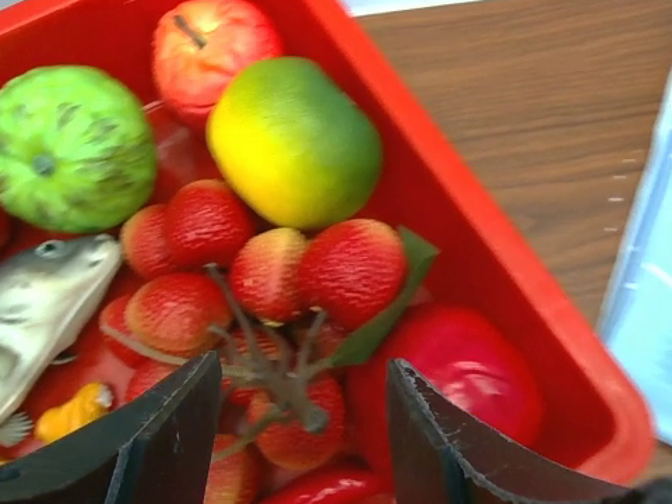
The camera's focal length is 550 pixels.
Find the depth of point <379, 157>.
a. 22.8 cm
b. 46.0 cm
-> a
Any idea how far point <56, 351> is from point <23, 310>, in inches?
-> 1.0 in.
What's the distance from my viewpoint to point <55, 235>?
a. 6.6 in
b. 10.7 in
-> b
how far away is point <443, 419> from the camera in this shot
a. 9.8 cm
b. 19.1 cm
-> a
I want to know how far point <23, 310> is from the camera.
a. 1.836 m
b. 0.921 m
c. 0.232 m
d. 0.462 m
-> c
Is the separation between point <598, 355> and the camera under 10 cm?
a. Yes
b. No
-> b
